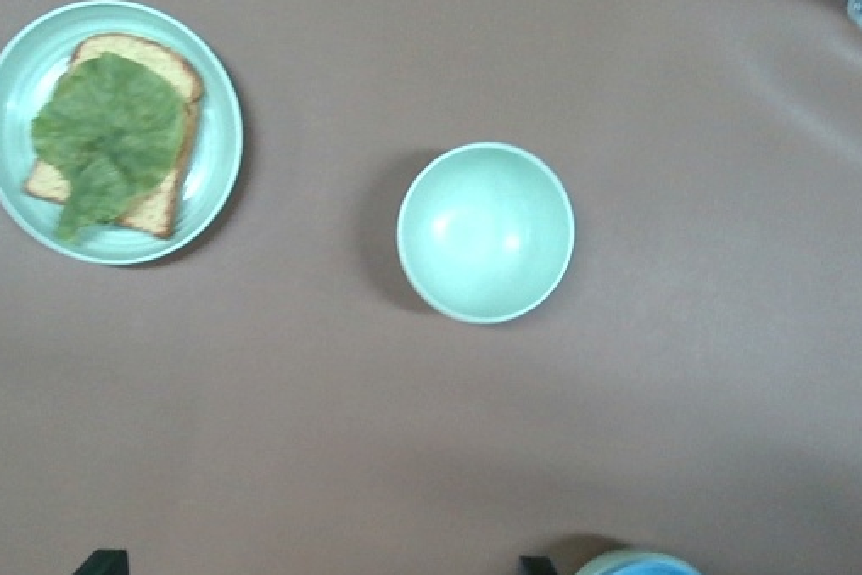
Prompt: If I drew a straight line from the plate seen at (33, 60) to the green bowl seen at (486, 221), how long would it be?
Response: 14.9 inches or so.

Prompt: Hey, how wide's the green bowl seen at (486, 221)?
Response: That'd be about 5.3 inches.

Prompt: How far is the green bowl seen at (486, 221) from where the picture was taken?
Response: Approximately 21.2 inches.

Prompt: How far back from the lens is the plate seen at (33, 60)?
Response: It's 19.9 inches away.

